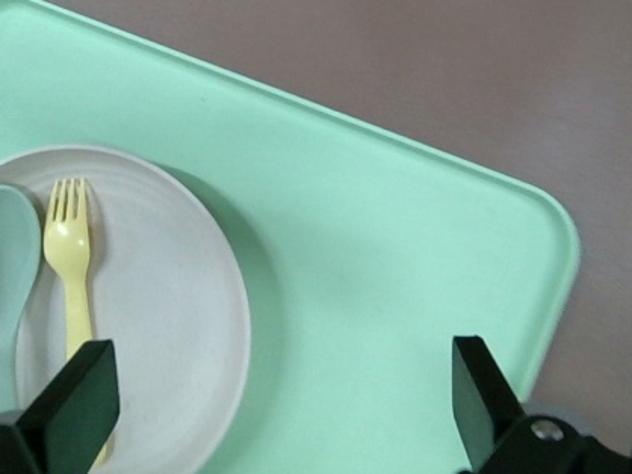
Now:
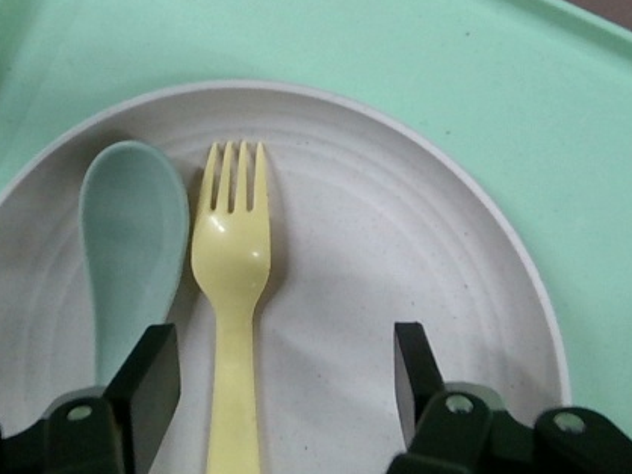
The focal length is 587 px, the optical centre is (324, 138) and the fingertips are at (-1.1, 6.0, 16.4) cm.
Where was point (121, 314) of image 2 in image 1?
[8, 291]
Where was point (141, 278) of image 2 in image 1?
[18, 266]
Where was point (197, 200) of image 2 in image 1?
[45, 215]
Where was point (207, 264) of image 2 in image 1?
[54, 252]
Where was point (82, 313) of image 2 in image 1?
out of view
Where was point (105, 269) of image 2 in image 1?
out of view
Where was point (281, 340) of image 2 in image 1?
[105, 293]
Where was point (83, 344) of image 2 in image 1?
out of view
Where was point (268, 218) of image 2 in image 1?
[87, 222]
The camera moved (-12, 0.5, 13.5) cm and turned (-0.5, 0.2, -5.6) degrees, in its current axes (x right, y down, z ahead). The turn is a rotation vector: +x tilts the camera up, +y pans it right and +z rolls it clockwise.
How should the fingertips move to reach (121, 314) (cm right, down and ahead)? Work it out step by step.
Same point in image 1: (8, 291)
Lens distortion: small
Without the rotation = (8, 291) rotated by (0.5, -0.2, 5.6) degrees = (-7, 254)
Shift in x = -7 − 121 = -128 px
Pixels from centre = -7 − 324 = -331 px
Depth = (focal length × move right − pixels from centre × move ahead) ÷ shift = (587 × (-12) − (-331) × 13.5) ÷ (-128) = (-7044 − (-4468.5)) ÷ (-128) = -2575.5 ÷ (-128) = 20.1 cm
Right of the camera = (x − centre x) × depth ÷ focal length = (121 − 324) × 20.1 ÷ 587 = -7.0 cm
Down from the camera = (y − centre y) × depth ÷ focal length = (314 − 138) × 20.1 ÷ 587 = 6.0 cm
Offset = (right, down, depth) − fingertips = (-7.0, 6.0, 20.1) − (-1.1, 6.0, 16.4) = (-5.9, 0.0, 3.7) cm
Would the fingertips close on that exact spot? no
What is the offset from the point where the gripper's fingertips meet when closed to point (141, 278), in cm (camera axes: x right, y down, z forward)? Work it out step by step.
Same point in image 1: (18, 266)
Lens distortion: small
Without the rotation = (18, 266) rotated by (0.5, -0.2, 5.6) degrees = (5, 230)
Shift in x = 5 − 141 = -136 px
Pixels from centre = 5 − 324 = -319 px
Depth = (focal length × move right − pixels from centre × move ahead) ÷ shift = (587 × (-12) − (-319) × 13.5) ÷ (-136) = (-7044 − (-4306.5)) ÷ (-136) = -2737.5 ÷ (-136) = 20.1 cm
Right of the camera = (x − centre x) × depth ÷ focal length = (141 − 324) × 20.1 ÷ 587 = -6.3 cm
Down from the camera = (y − centre y) × depth ÷ focal length = (278 − 138) × 20.1 ÷ 587 = 4.8 cm
Offset = (right, down, depth) − fingertips = (-6.3, 4.8, 20.1) − (-1.1, 6.0, 16.4) = (-5.2, -1.2, 3.7) cm
Would the fingertips close on that exact spot? no
